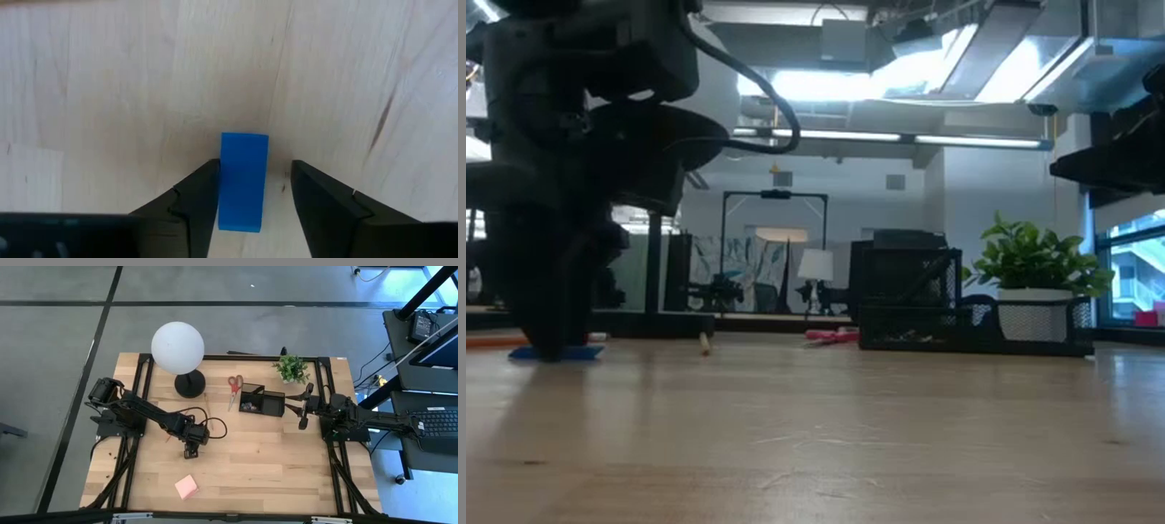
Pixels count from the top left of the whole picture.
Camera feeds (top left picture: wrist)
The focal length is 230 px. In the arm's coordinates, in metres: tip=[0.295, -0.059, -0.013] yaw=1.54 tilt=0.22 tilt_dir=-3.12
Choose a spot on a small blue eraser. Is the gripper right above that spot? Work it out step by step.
Small blue eraser: pixel (243, 178)
Spot straight below the gripper: (252, 171)
Offset right in the picture ≈ -0.004 m
Offset up in the picture ≈ 0.002 m
Picture right, in the arm's axes = (cos(yaw), sin(yaw)) = (cos(1.54), sin(1.54)) = (0.031, 1.000)
Picture up, in the arm's axes = (-sin(yaw), cos(yaw)) = (-1.000, 0.031)
Move = offset right × picture right + offset up × picture up = -0.004 × (0.031, 1.000) + 0.002 × (-1.000, 0.031) = (-0.002, -0.004) m
Goal = tip + move = (0.295, -0.059) + (-0.002, -0.004) = (0.293, -0.063) m
Distance to move = √((-0.002)² + (-0.004)²) = 0.004 m
Lined up (within 0.02 m)? 0.004 < 0.02, so yes
